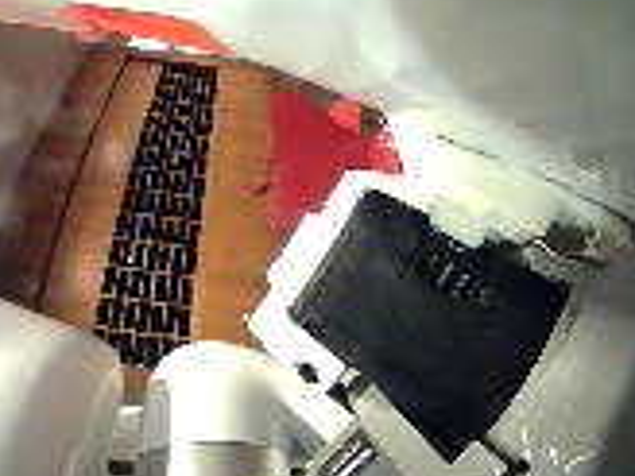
If you measured from the camera, would the point at (110,222) or the point at (5,338) be closer?

The point at (5,338).

In this picture, how far from the camera is the point at (25,199)? (Unit: cm) A rough figure will do. Spell it out.

One hundred ninety-two centimetres.

So is the point at (257,238) further from the camera than 470 centimetres, would you say?

Nope.

